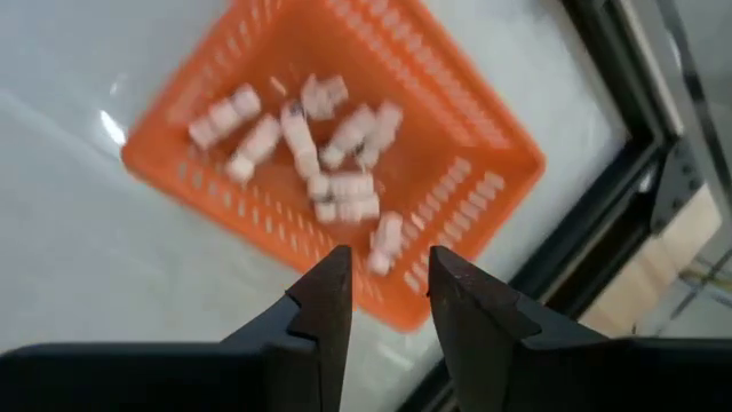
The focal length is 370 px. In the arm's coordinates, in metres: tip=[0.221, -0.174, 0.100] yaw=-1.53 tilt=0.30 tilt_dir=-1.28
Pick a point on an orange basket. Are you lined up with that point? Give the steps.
Orange basket: at (342, 149)
Where the gripper would land: (330, 188)
Gap right in the image ≈ 0.006 m
Gap up in the image ≈ 0.021 m
Image right, in the arm's axes = (cos(yaw), sin(yaw)) = (cos(-1.53), sin(-1.53)) = (0.041, -0.999)
Image up, in the arm's axes = (-sin(yaw), cos(yaw)) = (0.999, 0.041)
Move = gap right × image right + gap up × image up = 0.006 × (0.041, -0.999) + 0.021 × (0.999, 0.041) = (0.021, -0.005) m
Goal = tip + move = (0.221, -0.174) + (0.021, -0.005) = (0.242, -0.179) m
Length of the move = √(0.021² + (-0.005)²) = 0.022 m
Lined up (within 0.02 m)? 0.022 ≥ 0.02, so no
